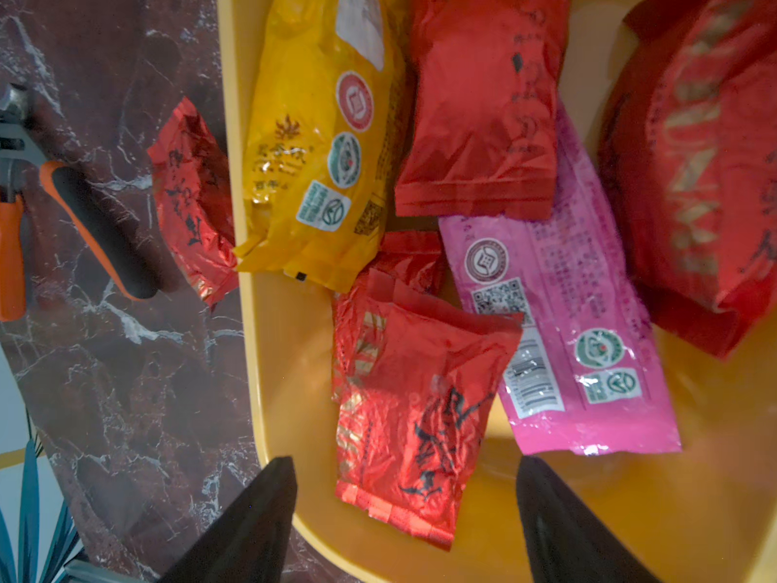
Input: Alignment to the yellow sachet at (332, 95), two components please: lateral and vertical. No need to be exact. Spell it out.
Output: Twenty-one millimetres left, then ninety-one millimetres up.
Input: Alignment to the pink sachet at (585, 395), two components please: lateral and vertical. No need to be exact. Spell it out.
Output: Sixty-two millimetres right, then six millimetres up.
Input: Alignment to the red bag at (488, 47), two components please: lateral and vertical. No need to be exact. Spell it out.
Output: Twenty-five millimetres right, then one hundred four millimetres up.
